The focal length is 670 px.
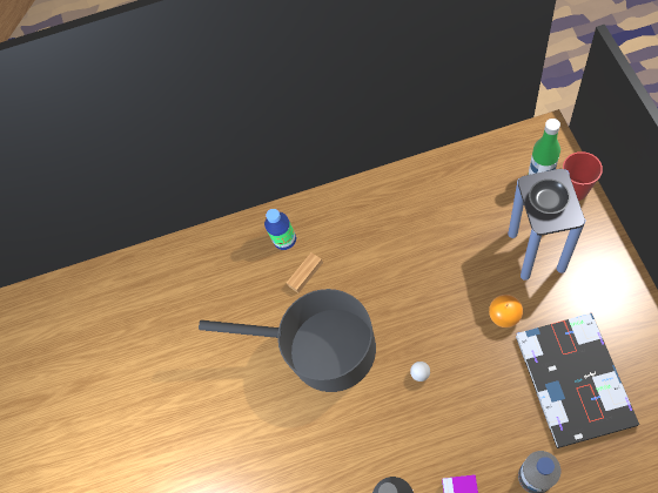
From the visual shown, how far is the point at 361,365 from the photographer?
1.39 meters

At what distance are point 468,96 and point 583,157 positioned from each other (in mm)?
374

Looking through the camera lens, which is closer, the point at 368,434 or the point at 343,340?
the point at 368,434

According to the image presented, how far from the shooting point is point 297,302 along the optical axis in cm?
145.1

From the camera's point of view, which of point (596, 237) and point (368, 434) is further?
point (596, 237)

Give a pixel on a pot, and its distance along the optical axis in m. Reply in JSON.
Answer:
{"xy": [319, 338], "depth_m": 1.518}

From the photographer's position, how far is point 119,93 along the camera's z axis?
1437 millimetres

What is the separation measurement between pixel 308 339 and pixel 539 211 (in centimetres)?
58.1

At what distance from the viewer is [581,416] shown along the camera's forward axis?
1.34 metres

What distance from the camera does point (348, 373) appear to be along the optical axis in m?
1.37

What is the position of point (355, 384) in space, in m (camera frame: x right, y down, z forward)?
(0.058, 0.301, 1.458)

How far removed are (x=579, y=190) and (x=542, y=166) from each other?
0.11m

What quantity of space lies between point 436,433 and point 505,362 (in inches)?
8.50

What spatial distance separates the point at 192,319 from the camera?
1.59 meters

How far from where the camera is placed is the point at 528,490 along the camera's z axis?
4.222 ft

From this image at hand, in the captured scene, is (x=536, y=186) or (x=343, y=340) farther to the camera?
(x=343, y=340)

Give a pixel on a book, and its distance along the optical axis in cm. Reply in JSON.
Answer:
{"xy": [576, 380], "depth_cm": 136.8}

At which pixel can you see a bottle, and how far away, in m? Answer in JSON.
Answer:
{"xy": [280, 229], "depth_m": 1.553}

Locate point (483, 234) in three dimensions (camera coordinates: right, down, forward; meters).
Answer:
(0.365, -0.029, 1.569)

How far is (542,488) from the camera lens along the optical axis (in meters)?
1.21
